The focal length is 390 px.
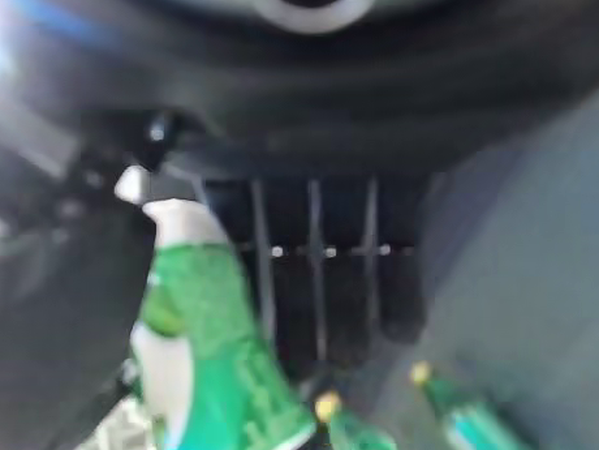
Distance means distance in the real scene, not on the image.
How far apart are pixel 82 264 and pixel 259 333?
0.171ft

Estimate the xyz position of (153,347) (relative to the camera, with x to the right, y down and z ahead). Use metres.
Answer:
(-0.036, 0.030, 0.097)

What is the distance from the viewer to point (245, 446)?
89mm

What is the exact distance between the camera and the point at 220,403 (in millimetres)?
91

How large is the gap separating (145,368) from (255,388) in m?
0.027

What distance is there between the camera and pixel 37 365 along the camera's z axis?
64mm

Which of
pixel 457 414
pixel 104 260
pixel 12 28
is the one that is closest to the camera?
pixel 12 28

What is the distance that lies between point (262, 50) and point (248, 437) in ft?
0.265

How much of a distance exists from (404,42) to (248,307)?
7.7 cm

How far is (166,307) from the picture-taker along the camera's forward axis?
0.100m

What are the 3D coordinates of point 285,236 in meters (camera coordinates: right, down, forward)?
(-0.004, 0.004, 0.116)

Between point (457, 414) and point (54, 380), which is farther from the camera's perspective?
point (457, 414)

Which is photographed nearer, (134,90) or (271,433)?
(134,90)

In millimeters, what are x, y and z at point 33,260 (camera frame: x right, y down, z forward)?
(-39, 5, 60)

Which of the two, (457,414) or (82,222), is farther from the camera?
(457,414)

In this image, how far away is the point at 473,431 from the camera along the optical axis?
1.294ft

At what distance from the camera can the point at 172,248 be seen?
4.18 inches

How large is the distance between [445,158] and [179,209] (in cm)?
7.4

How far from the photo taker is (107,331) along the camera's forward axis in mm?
71

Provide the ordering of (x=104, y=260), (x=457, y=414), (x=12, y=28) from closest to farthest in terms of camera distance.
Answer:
(x=12, y=28)
(x=104, y=260)
(x=457, y=414)

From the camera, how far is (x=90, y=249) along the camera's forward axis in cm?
6.6

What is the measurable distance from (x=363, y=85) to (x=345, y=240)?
0.066 metres

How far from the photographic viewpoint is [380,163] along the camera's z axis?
3.07 inches
